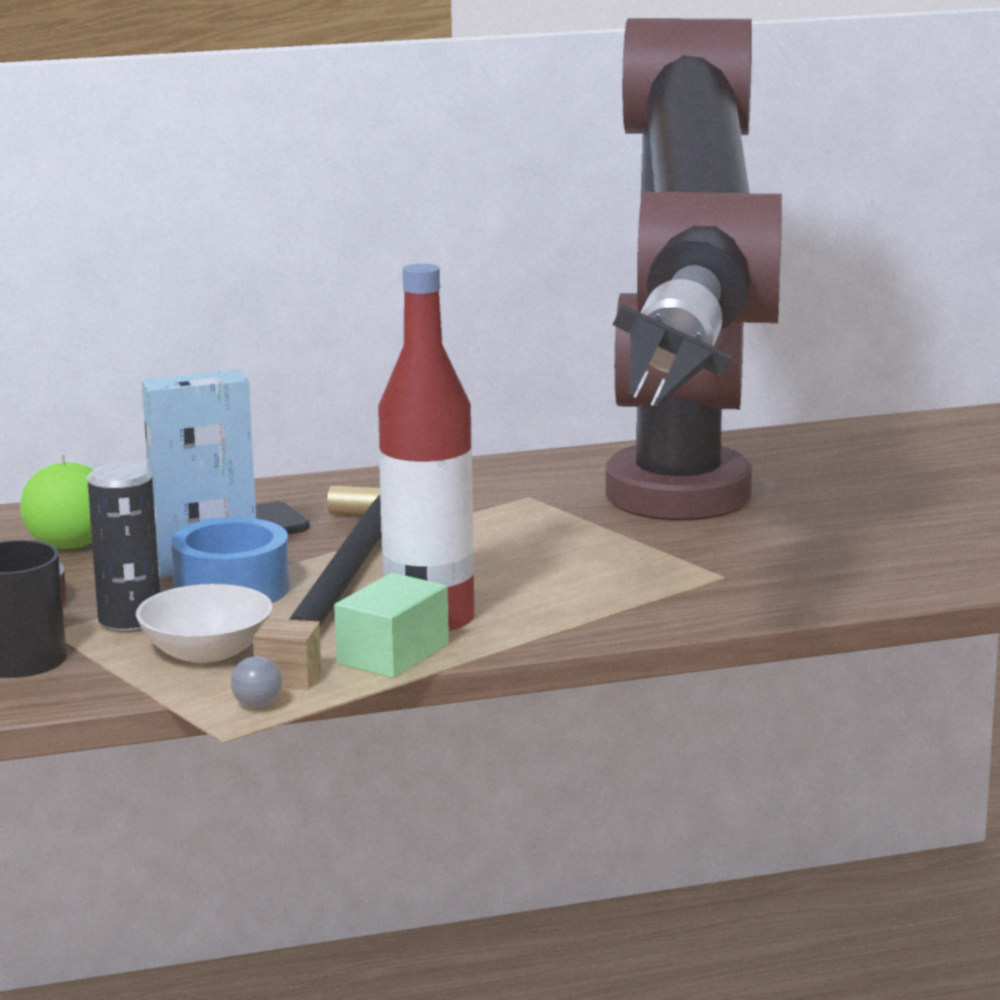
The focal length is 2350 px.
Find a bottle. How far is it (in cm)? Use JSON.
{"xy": [427, 455], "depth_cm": 189.7}
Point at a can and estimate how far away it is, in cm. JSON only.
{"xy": [123, 543], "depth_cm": 192.7}
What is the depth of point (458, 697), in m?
1.888
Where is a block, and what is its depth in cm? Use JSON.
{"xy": [291, 650], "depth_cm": 183.6}
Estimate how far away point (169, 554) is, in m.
2.074
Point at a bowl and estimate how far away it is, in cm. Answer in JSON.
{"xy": [204, 620], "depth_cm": 195.2}
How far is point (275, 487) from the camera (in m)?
2.300
